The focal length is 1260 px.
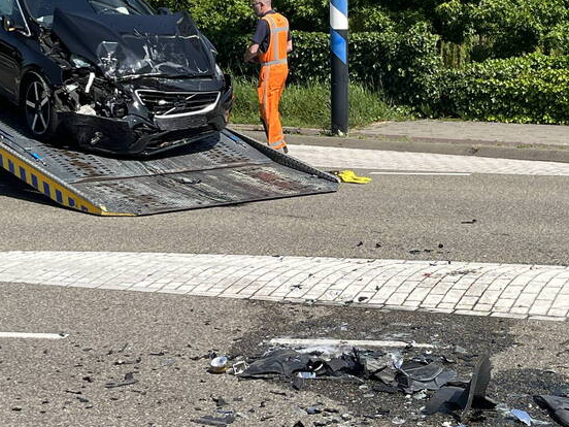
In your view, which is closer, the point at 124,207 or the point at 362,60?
the point at 124,207

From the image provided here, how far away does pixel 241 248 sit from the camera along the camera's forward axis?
32.1 feet

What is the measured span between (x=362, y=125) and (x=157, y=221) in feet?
26.8

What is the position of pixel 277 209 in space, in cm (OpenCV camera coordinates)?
(-6, -3, 1165)

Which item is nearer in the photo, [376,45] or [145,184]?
[145,184]

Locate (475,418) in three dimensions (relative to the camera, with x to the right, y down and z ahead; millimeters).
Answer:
(850, 909, 5617)

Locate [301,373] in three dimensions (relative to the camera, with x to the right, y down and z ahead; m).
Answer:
(0.09, 0.80, 6.36)

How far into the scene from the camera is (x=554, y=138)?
655 inches

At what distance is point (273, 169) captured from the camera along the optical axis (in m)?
12.9

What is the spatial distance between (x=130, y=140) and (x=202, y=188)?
85cm

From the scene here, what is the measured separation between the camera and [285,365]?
6.43 m

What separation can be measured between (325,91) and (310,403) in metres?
13.9

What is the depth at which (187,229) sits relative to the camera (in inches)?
418

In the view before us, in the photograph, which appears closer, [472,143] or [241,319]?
[241,319]

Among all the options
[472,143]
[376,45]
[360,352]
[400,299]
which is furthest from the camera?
[376,45]

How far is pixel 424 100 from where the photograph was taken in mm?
19720

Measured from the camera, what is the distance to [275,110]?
14690 mm

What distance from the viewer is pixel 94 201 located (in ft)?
37.2

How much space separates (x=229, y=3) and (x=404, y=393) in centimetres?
1673

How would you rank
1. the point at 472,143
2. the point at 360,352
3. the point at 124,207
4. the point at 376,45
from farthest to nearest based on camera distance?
the point at 376,45, the point at 472,143, the point at 124,207, the point at 360,352

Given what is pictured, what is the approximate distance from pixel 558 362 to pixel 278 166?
272 inches

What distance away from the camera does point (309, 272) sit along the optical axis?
8.72m

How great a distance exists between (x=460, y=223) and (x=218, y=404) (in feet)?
17.3
